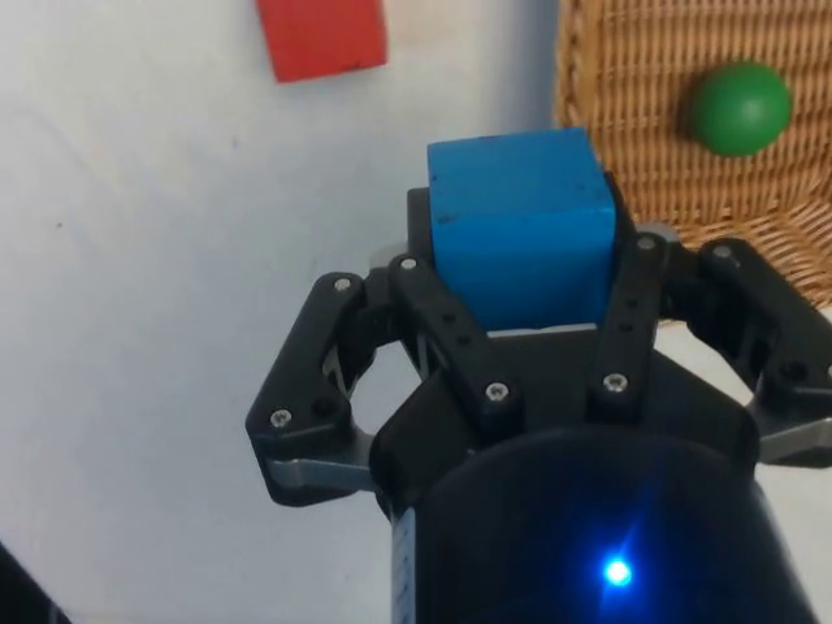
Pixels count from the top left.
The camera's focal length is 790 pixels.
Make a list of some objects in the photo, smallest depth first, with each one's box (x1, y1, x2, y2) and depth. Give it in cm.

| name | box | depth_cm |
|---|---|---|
| red block | [257, 0, 387, 82] | 33.4 |
| green ball | [692, 62, 792, 157] | 34.8 |
| wicker basket | [555, 0, 832, 307] | 38.0 |

